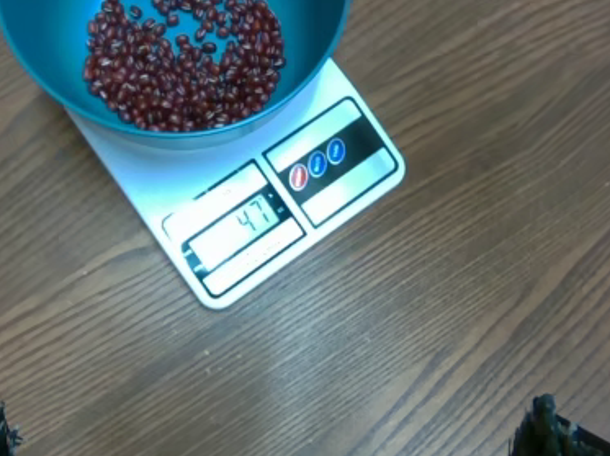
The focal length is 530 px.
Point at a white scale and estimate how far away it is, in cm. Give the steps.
Position in the image: (241, 201)
Endpoints: (141, 215), (343, 75)
Span in the image = √((343 - 141)² + (215 - 75)²) = 246 px
Actual span ≈ 15.0 cm
Distance from the camera = focal length × actual span / span in the image = 530 × 15.0 / 246 = 32.3 cm
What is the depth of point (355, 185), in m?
0.324
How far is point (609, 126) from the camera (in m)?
0.362
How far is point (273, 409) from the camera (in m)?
0.315
